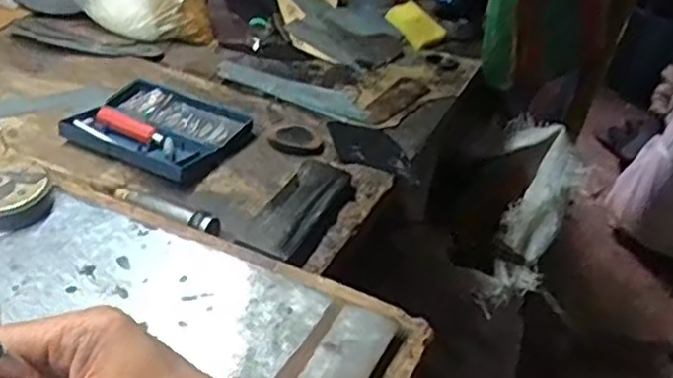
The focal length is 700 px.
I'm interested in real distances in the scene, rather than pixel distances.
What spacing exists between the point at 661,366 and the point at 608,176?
0.875 metres

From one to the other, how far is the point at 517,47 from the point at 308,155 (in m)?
0.463

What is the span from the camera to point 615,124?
2.485 meters

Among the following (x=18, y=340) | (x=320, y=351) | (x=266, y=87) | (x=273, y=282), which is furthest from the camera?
(x=266, y=87)

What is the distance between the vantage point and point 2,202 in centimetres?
55.8

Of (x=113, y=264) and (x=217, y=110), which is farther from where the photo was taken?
(x=217, y=110)

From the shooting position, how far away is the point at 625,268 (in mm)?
1926

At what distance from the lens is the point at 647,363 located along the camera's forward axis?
1673 mm

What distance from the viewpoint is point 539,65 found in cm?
107.1

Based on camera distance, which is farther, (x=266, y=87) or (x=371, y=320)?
(x=266, y=87)

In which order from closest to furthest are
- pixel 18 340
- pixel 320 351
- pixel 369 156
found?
pixel 18 340, pixel 320 351, pixel 369 156

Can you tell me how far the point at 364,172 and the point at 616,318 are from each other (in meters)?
1.364

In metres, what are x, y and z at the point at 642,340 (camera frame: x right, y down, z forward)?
(0.766, 0.379, 1.780)

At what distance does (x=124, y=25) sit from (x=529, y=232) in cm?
63.5

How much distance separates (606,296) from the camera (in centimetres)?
188.4

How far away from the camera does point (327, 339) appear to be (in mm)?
478

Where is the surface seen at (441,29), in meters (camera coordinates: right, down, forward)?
(0.150, -0.229, 1.021)

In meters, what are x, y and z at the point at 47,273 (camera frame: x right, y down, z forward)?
(-0.221, 0.065, 0.523)

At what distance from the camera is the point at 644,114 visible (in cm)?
249.1

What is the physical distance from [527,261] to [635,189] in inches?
50.83

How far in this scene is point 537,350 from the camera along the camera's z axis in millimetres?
1673

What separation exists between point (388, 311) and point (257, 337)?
97 mm

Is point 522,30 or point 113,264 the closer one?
point 113,264
